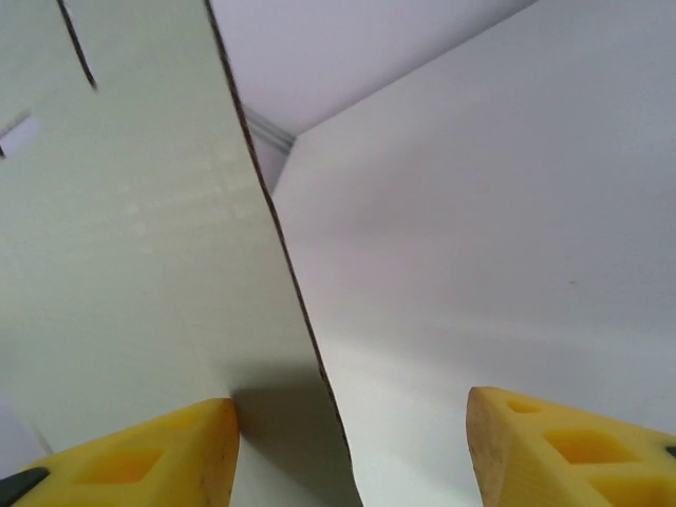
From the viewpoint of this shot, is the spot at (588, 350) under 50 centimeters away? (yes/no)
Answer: Yes
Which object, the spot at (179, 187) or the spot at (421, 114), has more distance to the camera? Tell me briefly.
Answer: Farther: the spot at (421, 114)
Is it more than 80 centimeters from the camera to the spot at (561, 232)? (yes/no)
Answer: No
